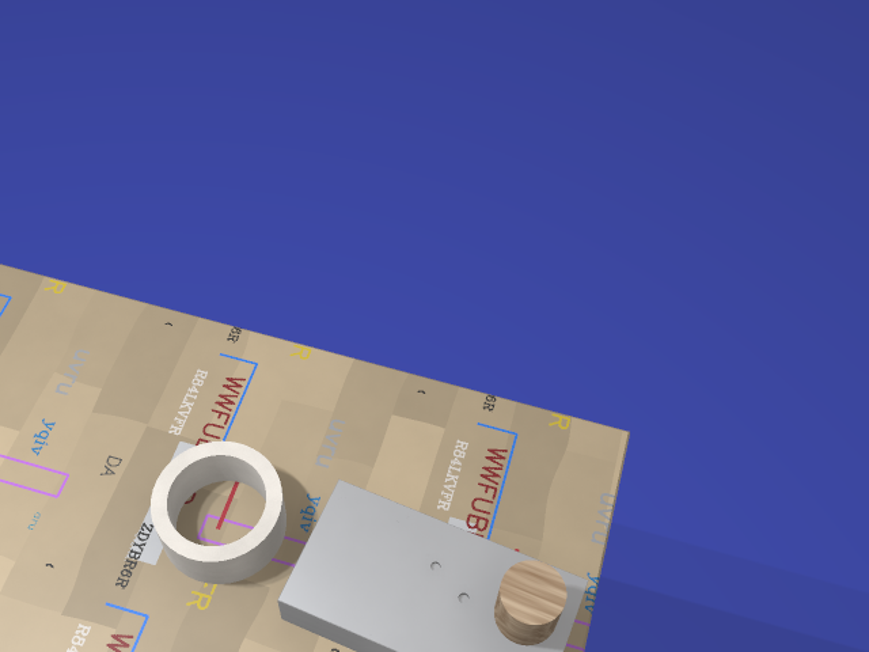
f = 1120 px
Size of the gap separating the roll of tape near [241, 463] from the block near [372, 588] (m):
0.028 meters
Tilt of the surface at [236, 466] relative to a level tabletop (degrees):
90°
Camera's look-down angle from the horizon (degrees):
57°
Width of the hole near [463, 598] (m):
0.008 meters
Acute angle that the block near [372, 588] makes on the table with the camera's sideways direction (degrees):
23°
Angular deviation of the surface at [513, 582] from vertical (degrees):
90°
